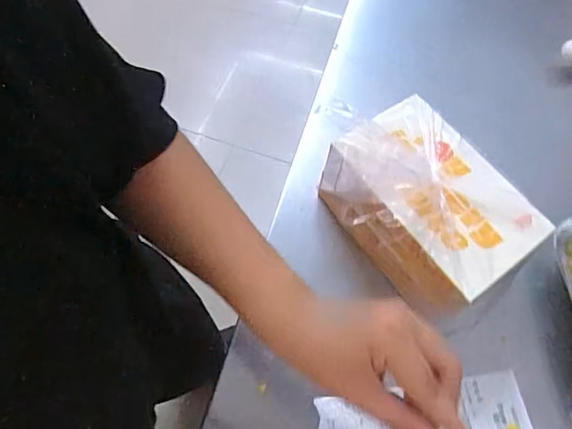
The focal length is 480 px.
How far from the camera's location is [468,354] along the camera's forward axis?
47.6 centimetres

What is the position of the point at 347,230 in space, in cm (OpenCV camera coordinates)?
(6.3, 1.2, 49.3)

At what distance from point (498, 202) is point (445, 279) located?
0.09 m

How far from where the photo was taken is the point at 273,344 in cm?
34.4

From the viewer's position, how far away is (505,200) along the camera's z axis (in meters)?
0.42

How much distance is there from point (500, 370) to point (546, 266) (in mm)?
110

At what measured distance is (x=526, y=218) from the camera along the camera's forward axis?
0.41 meters

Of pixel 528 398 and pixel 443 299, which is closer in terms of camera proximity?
pixel 443 299

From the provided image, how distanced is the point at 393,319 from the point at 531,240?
0.17m

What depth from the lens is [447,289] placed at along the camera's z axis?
406mm

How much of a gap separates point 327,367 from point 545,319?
27.8 cm

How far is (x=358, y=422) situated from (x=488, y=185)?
0.771ft

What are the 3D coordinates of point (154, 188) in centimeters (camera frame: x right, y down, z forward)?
(-9.8, -2.2, 36.4)

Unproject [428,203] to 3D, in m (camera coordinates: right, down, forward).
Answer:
(0.123, -0.013, 0.414)

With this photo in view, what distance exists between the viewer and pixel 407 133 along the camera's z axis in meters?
0.44

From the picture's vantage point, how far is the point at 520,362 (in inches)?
18.77

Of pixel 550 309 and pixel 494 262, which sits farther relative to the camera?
pixel 550 309

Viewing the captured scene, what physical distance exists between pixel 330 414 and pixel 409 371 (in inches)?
6.23

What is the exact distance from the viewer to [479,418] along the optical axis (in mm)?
452

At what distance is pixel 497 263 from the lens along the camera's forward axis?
399 millimetres
